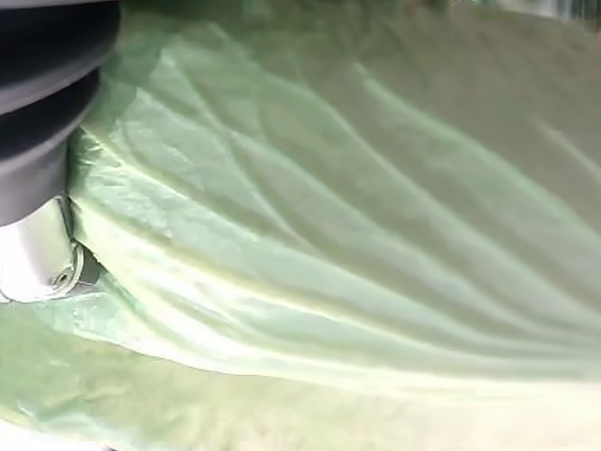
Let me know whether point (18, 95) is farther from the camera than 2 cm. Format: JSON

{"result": true}

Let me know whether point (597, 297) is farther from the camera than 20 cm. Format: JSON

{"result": false}

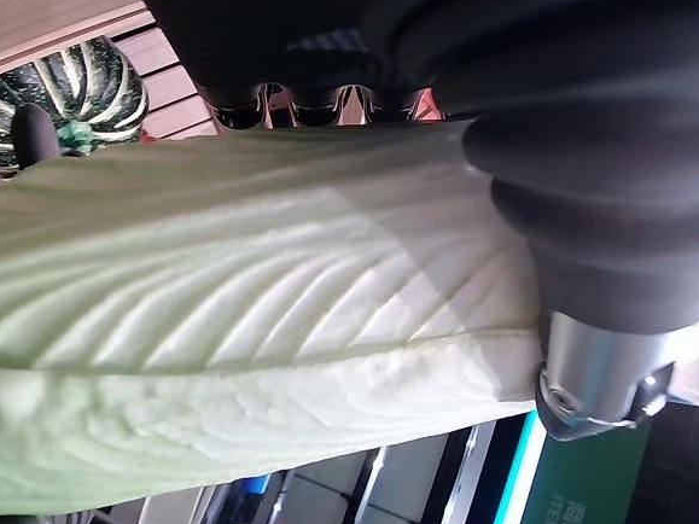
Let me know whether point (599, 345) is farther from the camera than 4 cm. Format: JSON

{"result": true}

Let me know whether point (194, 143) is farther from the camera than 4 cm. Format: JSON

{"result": true}

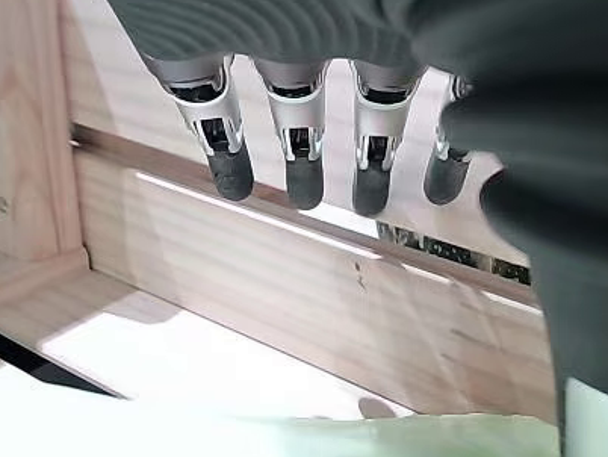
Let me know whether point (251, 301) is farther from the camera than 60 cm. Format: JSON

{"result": false}

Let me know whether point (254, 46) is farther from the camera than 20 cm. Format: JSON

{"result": false}

